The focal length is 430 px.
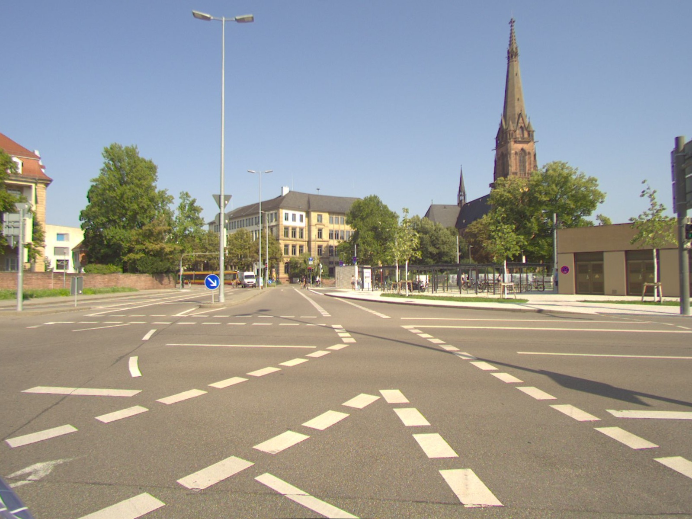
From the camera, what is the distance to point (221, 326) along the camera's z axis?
11.2 metres

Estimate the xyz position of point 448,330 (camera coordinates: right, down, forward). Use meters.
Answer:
(2.46, 1.66, 10.57)

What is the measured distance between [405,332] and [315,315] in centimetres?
490

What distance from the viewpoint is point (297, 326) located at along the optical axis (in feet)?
37.0

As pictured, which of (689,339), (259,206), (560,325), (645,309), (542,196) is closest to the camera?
(689,339)

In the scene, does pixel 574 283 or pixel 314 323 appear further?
pixel 574 283

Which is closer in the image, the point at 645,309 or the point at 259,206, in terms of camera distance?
the point at 645,309

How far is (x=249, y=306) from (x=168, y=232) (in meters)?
56.4

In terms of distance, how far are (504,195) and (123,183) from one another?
65808 millimetres

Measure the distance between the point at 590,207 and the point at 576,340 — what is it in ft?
235

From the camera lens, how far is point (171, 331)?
1030 cm

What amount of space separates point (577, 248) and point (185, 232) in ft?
182

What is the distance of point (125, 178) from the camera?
7038cm

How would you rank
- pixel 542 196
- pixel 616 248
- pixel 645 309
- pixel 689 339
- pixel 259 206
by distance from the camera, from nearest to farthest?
1. pixel 689 339
2. pixel 645 309
3. pixel 616 248
4. pixel 259 206
5. pixel 542 196

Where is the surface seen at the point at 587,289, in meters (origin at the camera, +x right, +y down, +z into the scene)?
(16.43, 1.96, 30.23)

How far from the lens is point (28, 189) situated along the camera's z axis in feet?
191

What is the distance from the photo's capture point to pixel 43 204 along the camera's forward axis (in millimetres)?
59517

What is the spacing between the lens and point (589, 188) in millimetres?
70048

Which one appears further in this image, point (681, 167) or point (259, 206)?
point (259, 206)

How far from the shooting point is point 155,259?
63633 millimetres

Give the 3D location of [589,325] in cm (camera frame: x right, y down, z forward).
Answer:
(624, 166, 1144)

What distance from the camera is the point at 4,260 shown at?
5649cm

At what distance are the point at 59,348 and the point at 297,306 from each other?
36.3ft
